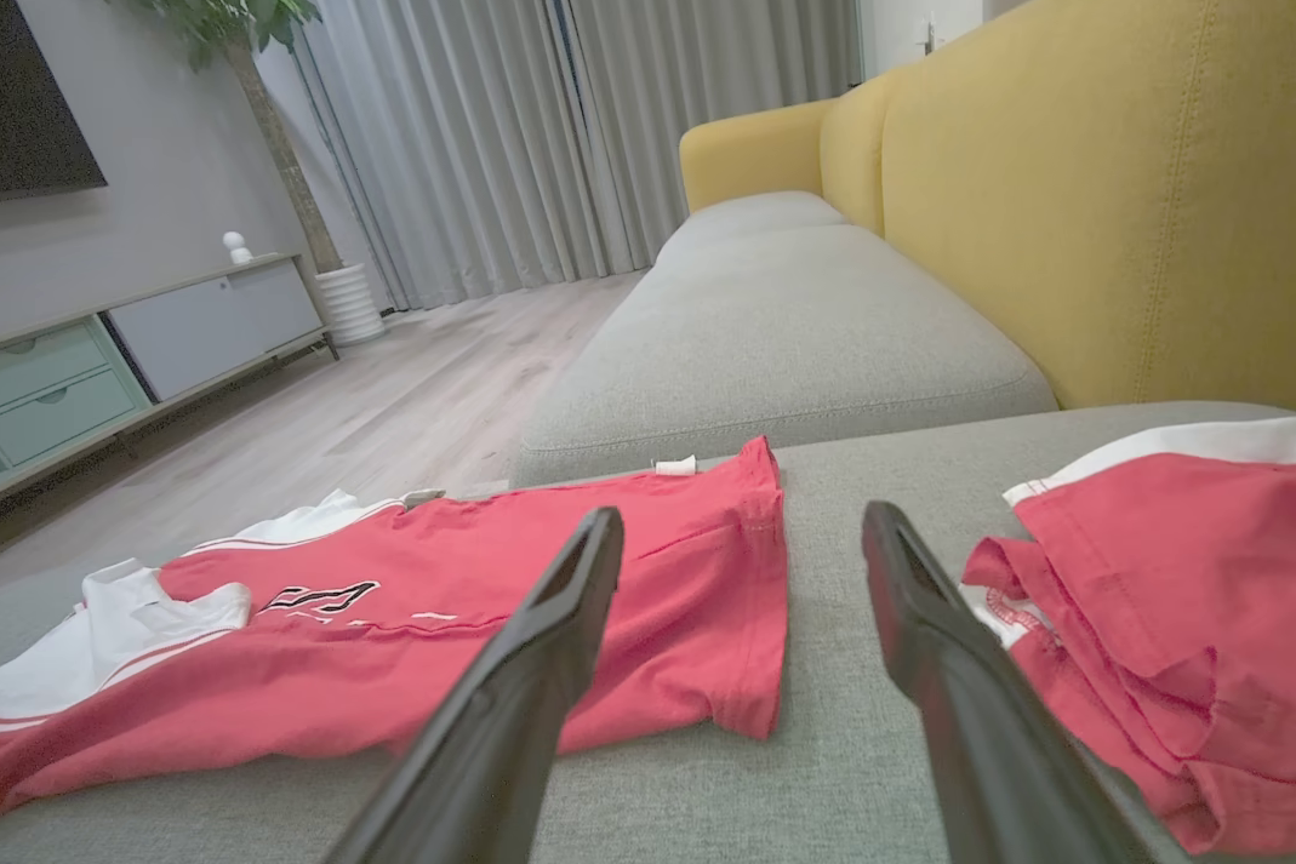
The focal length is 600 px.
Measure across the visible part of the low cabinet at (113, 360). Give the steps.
Actual size ≈ 35.6 cm
Edge pixels: (90, 310), (142, 421)
Apparent size = √((142 − 90)² + (421 − 310)²) = 123 px
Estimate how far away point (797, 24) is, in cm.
297.8
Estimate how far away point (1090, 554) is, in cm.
21.8
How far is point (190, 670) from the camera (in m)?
0.239
